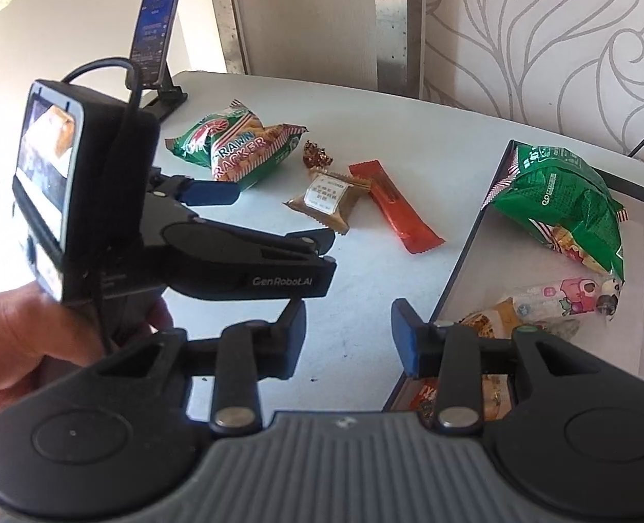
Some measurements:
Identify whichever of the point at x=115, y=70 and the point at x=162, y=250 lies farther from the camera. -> The point at x=115, y=70, by depth.
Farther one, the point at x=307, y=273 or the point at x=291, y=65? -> The point at x=291, y=65, it's more distant.
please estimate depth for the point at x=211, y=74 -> Around 59.2 cm.
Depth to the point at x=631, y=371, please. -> Estimated at 20.4 cm.
